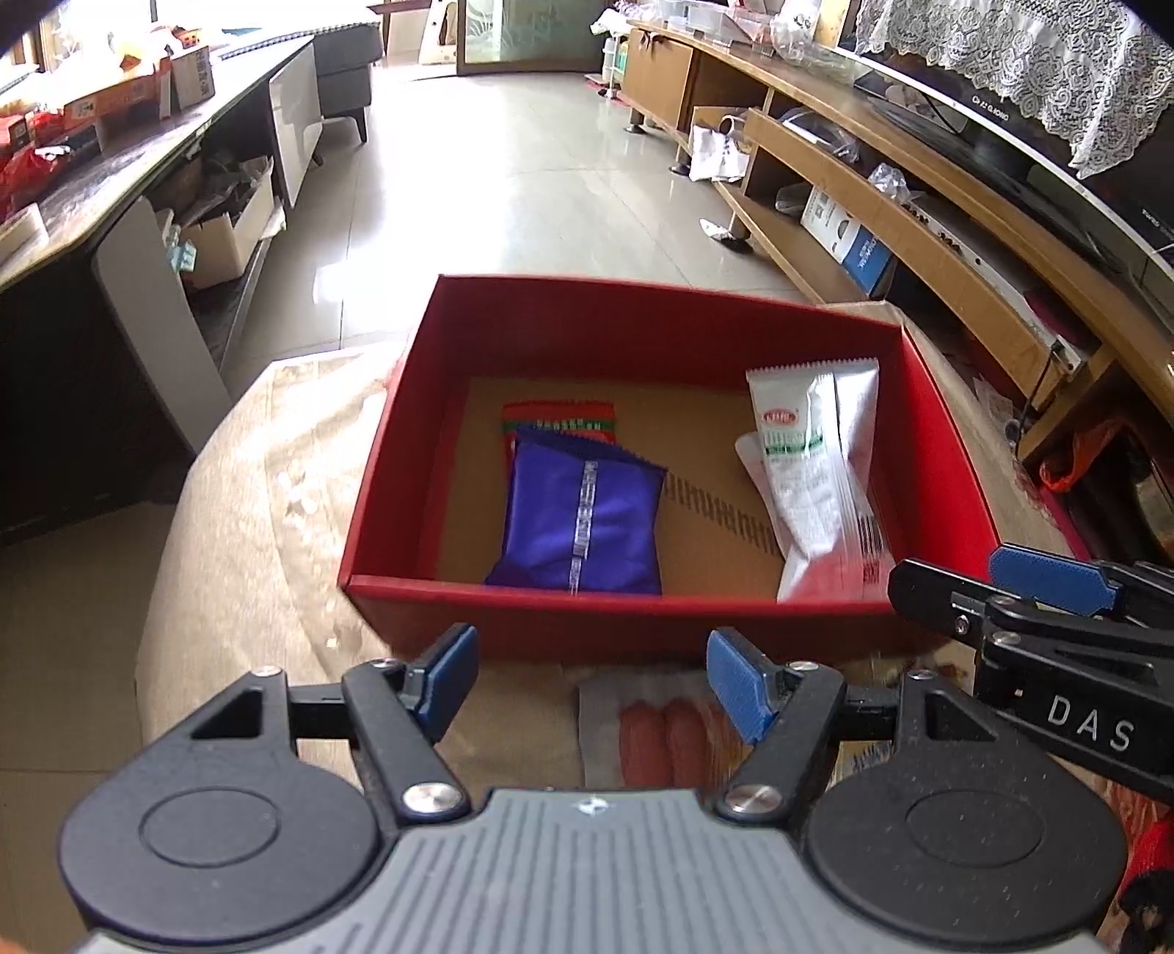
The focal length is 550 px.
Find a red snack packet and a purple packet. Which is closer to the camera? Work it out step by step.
Red snack packet: pixel (585, 419), depth ≈ 29.1 cm
Purple packet: pixel (580, 511), depth ≈ 24.1 cm
Depths: 24.1 < 29.1
Answer: purple packet
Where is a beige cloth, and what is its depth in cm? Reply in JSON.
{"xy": [246, 594], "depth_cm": 22.8}
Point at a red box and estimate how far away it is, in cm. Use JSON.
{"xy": [572, 329], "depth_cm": 29.1}
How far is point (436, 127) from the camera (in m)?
1.322
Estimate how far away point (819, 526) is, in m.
0.233
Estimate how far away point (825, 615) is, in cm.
18.1
